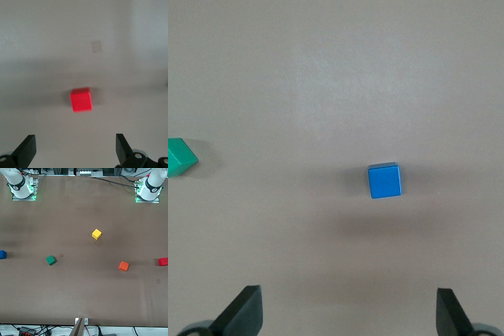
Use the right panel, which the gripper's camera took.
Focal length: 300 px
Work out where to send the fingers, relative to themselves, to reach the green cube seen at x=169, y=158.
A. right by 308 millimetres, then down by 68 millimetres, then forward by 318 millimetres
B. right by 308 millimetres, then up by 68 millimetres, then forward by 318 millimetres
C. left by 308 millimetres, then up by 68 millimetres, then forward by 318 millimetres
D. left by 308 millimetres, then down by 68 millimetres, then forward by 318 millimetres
C

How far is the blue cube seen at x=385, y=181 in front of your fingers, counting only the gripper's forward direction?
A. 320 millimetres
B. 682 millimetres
A

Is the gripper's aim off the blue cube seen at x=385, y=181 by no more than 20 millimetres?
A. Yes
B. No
B

